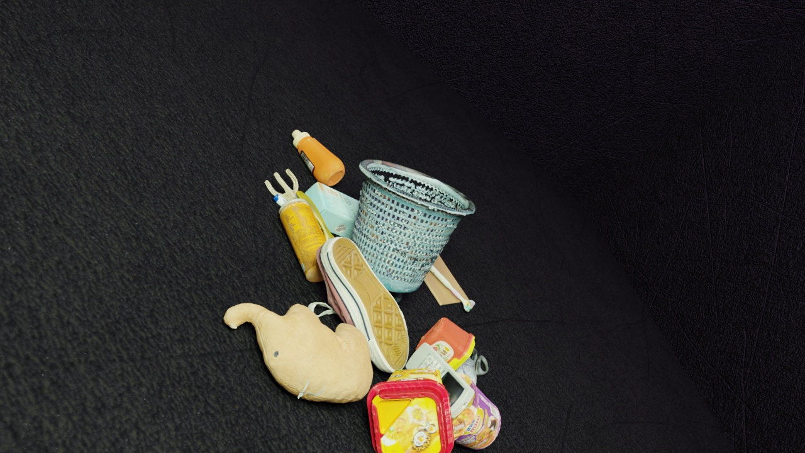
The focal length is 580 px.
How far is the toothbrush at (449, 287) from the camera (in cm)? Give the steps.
Opposite edges: (434, 262), (470, 311)
Physical span across the view ≈ 13.9 cm
Span in pixels = √((470 - 434)² + (311 - 262)²) = 61 px
Distance from the camera = focal length · physical span / span in pixels = 580 · 13.9 / 61 = 132.2 cm
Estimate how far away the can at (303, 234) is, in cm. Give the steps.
Opposite edges: (287, 201), (322, 281)
Physical span across the view ≈ 15.0 cm
Span in pixels = √((322 - 287)² + (281 - 201)²) = 87 px
Distance from the camera = focal length · physical span / span in pixels = 580 · 15.0 / 87 = 100.0 cm
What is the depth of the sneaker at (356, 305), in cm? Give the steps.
Opposite edges: (321, 245), (405, 363)
Physical span across the view ≈ 23.3 cm
Span in pixels = √((405 - 321)² + (363 - 245)²) = 145 px
Distance from the camera = focal length · physical span / span in pixels = 580 · 23.3 / 145 = 93.2 cm
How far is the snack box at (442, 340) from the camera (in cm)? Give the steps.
Opposite edges: (427, 332), (471, 356)
Physical span across the view ≈ 9.3 cm
Span in pixels = √((471 - 427)² + (356 - 332)²) = 50 px
Distance from the camera = focal length · physical span / span in pixels = 580 · 9.3 / 50 = 107.9 cm
